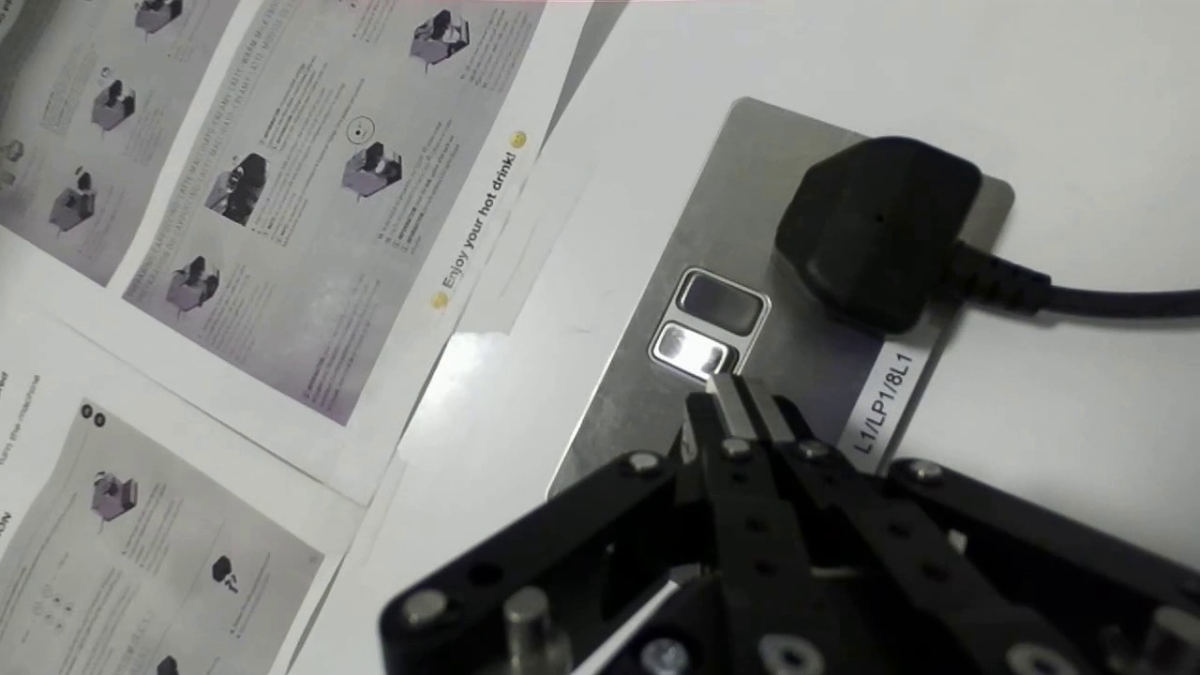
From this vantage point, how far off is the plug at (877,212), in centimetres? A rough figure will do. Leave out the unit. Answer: 17
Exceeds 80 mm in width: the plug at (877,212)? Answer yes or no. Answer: no
